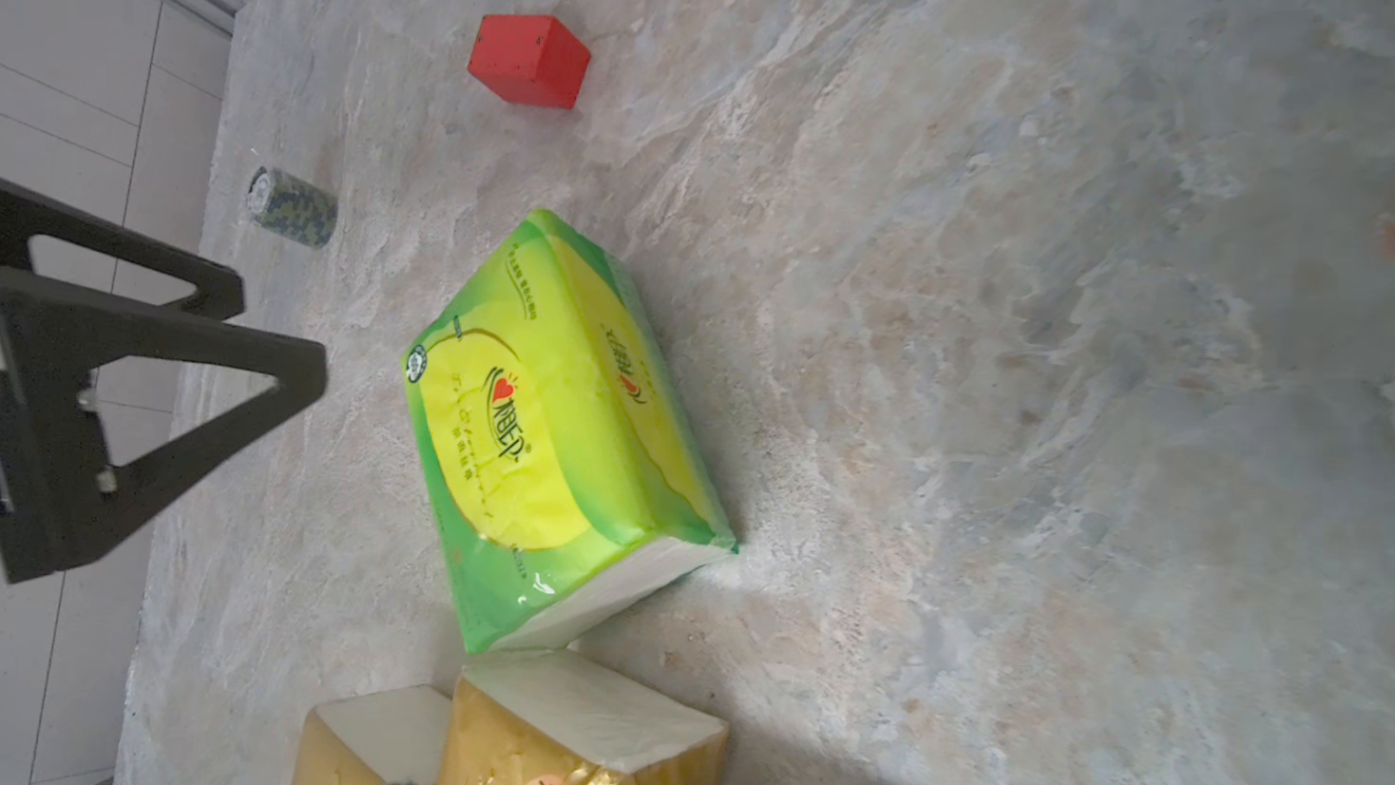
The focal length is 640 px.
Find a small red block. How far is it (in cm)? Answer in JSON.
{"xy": [528, 59], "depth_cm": 32.2}
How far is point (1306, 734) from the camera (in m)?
0.158
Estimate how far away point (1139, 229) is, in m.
0.190
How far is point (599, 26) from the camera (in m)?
0.338
